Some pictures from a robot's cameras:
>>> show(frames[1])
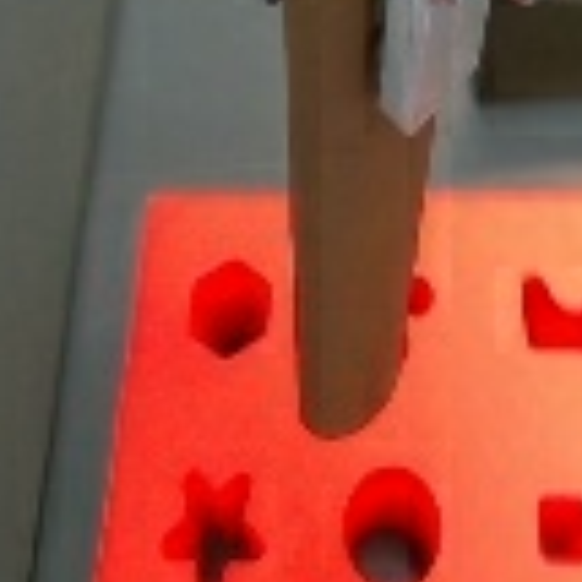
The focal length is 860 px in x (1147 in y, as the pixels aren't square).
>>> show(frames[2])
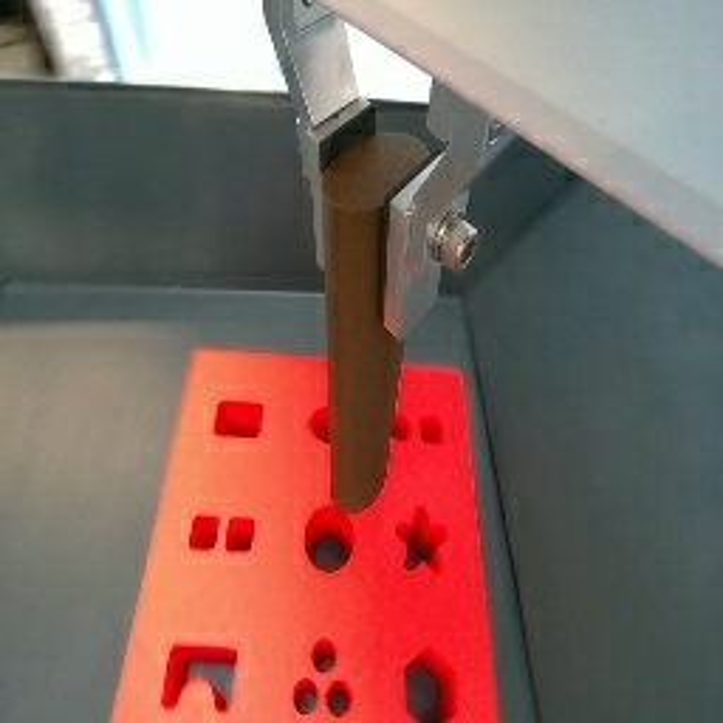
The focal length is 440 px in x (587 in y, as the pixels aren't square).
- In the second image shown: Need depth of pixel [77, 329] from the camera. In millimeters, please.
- 432 millimeters or so.
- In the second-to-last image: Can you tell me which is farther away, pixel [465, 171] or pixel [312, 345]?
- Pixel [465, 171] is deeper.
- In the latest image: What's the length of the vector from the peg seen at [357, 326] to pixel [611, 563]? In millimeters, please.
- Close to 261 millimeters.
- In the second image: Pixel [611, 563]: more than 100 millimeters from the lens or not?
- yes
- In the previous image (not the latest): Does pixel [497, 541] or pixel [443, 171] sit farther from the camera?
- Looks like pixel [443, 171].
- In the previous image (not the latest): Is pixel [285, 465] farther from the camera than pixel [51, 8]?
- no
